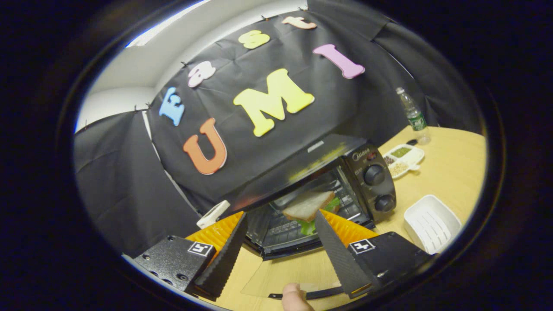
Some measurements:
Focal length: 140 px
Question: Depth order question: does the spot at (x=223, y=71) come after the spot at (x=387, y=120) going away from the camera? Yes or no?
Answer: Yes.

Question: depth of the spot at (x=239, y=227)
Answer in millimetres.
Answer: 113 mm.

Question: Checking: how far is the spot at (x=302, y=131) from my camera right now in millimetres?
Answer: 627 mm.

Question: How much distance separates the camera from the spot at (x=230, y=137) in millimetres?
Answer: 706 mm.

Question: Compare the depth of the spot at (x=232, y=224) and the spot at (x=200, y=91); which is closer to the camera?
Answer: The spot at (x=232, y=224).

